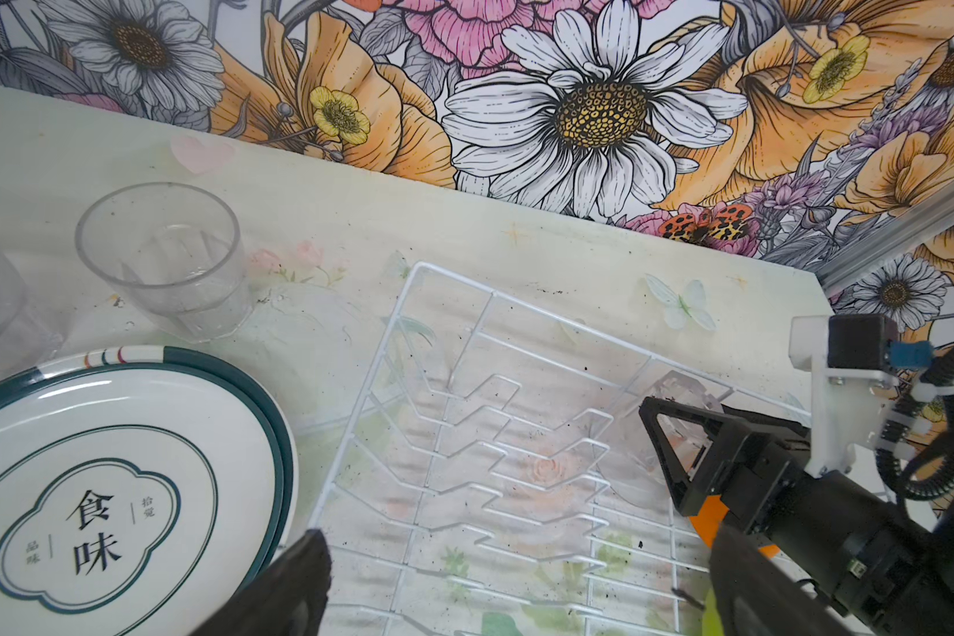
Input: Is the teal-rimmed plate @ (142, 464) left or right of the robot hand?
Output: left
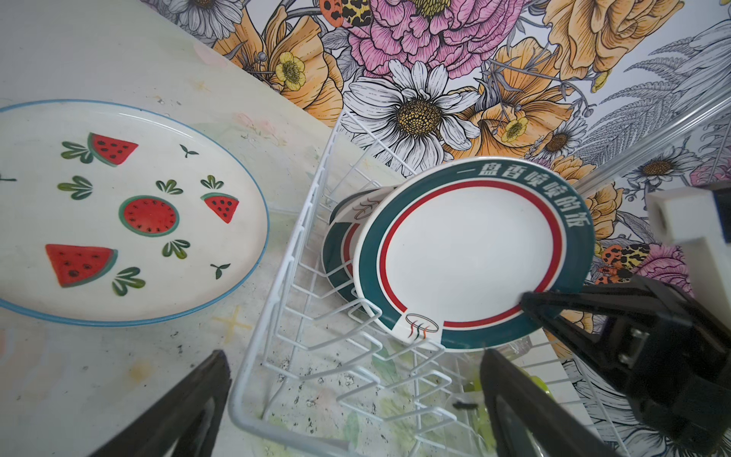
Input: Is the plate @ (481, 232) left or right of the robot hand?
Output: right
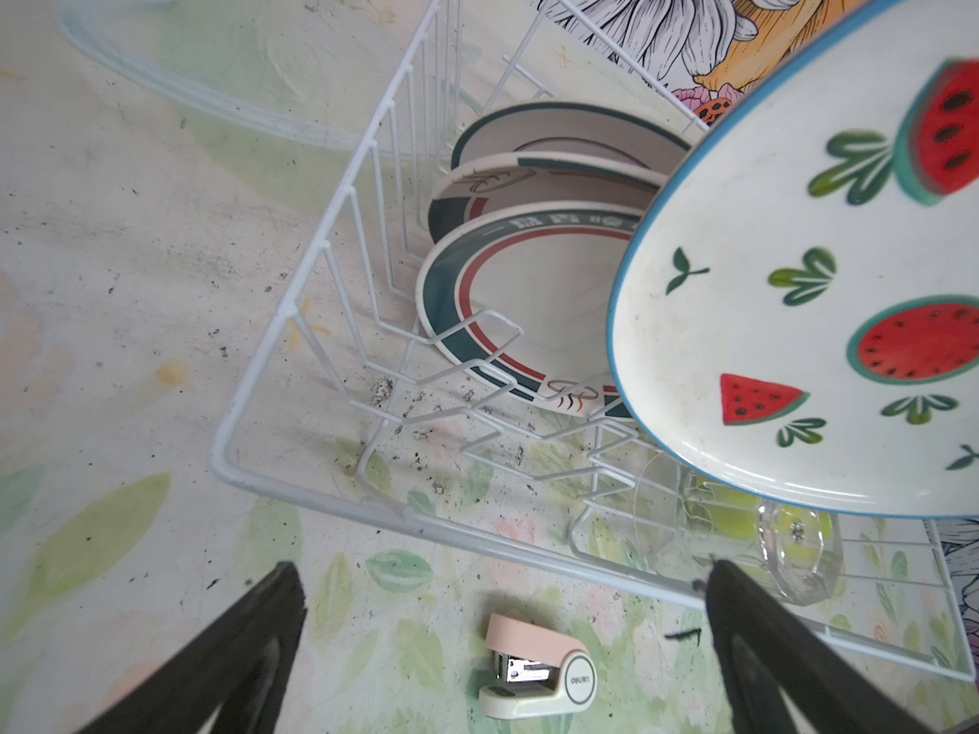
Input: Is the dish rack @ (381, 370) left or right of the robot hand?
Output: left
